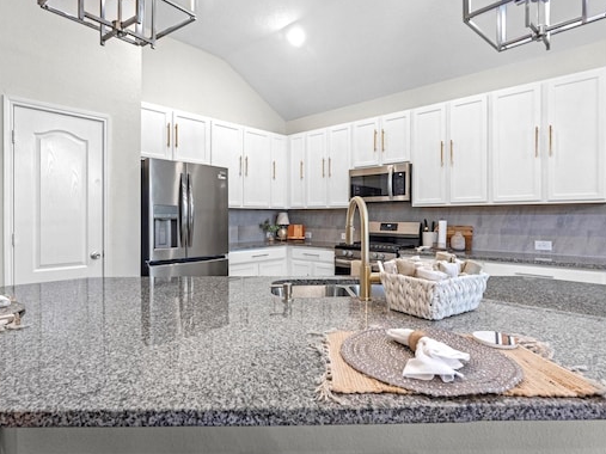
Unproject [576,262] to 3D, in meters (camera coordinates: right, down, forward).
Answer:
(2.08, 0.27, 3.05)

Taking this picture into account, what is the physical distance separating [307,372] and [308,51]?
4.14m

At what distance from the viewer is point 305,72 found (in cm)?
456

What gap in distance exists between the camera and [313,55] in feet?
14.1

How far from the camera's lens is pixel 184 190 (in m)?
3.58

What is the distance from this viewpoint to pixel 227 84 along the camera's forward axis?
15.7 ft

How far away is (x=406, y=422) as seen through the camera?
67cm

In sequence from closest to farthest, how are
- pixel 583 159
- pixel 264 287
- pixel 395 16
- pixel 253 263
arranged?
1. pixel 264 287
2. pixel 583 159
3. pixel 395 16
4. pixel 253 263

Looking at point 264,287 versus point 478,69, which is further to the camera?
point 478,69

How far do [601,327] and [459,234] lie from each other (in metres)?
2.89

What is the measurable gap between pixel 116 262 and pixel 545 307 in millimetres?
2989

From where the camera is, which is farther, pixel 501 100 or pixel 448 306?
pixel 501 100

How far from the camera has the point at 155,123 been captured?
3.72 m

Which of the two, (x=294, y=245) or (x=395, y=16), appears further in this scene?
(x=294, y=245)

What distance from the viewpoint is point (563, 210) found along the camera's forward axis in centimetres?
340

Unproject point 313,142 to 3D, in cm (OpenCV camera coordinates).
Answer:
(13, -106, 484)

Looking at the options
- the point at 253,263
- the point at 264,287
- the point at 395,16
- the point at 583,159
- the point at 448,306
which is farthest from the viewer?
the point at 253,263

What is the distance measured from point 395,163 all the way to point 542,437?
327cm

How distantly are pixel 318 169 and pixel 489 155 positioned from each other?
199cm

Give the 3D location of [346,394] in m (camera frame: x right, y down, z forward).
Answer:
(0.08, 0.30, 0.71)

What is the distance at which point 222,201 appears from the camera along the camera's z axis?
13.2ft

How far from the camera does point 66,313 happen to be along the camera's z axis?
120cm

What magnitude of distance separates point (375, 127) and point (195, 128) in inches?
77.3
